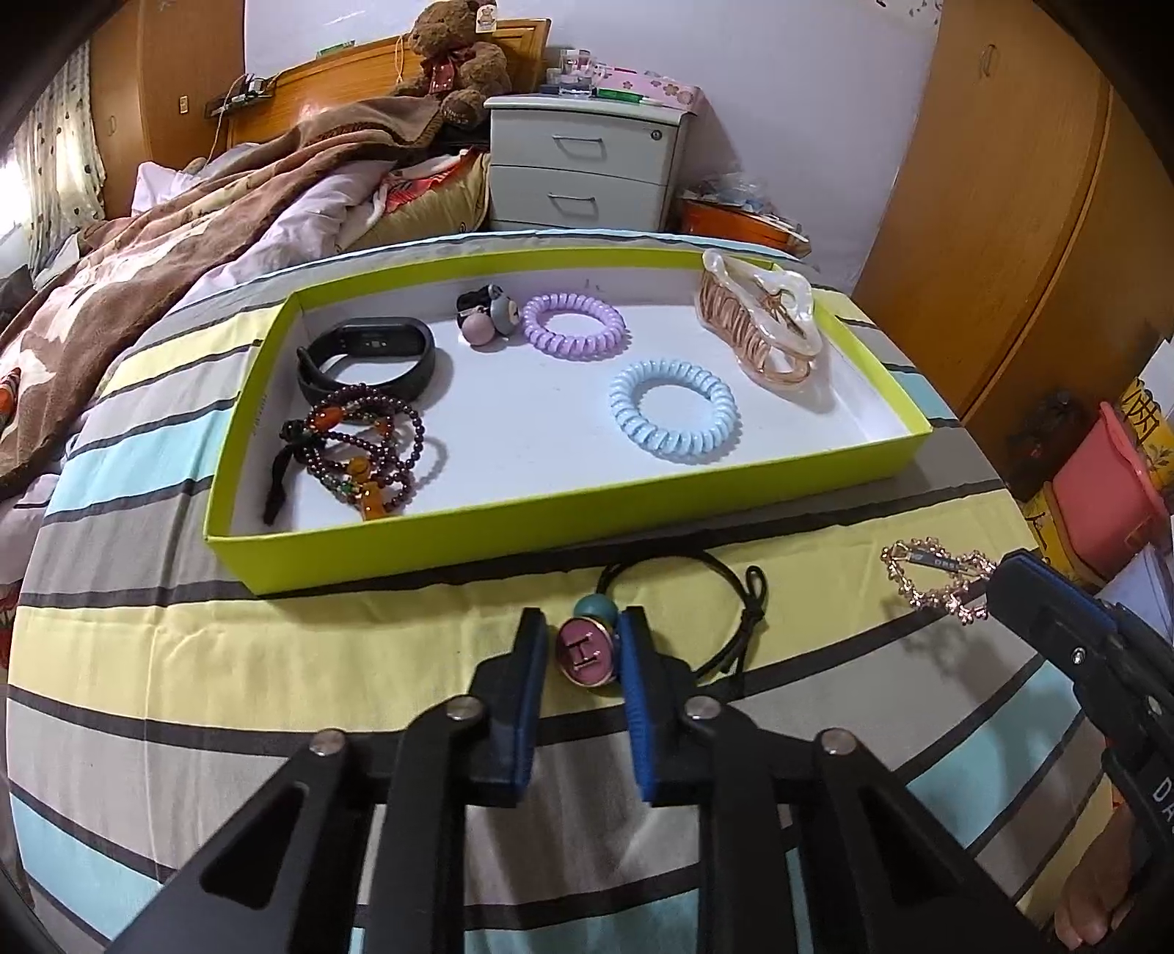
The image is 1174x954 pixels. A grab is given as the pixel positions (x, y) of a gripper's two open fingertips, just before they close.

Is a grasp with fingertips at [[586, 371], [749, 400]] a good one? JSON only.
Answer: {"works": false, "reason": "blocked"}

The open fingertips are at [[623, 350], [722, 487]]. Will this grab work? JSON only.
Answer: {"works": false, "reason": "blocked"}

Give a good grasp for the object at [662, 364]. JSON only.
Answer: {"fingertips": [[585, 381], [755, 438]]}

